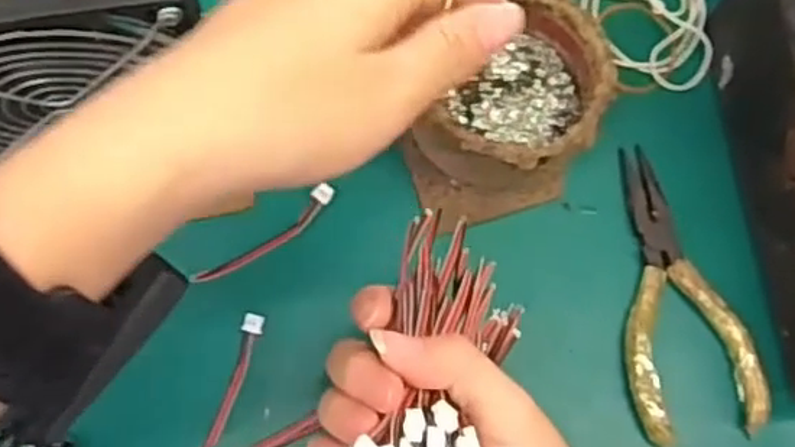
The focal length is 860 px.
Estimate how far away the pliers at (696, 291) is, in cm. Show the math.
Edge pixels: (621, 149), (753, 433)
True span parallel to the image plane ≈ 13.7 cm
Apparent span = √((753 - 621)² + (433 - 149)²) = 313 px
Depth = focal length × true span / apparent span = 860 × 13.7 / 313 = 37.6 cm
